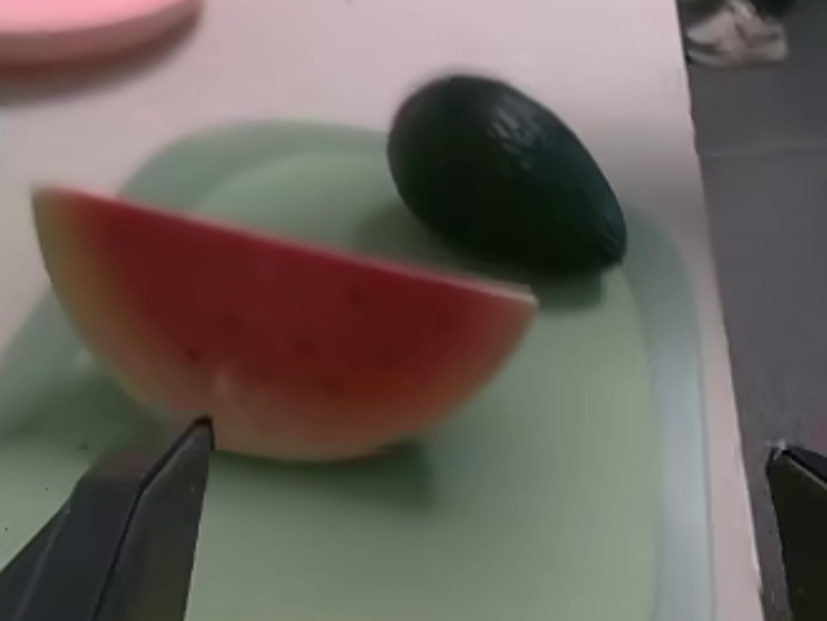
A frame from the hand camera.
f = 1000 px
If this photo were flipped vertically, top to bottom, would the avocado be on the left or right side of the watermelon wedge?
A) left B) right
B) right
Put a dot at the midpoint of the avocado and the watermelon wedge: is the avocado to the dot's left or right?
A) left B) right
B) right
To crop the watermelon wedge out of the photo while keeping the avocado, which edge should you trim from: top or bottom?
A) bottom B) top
A) bottom
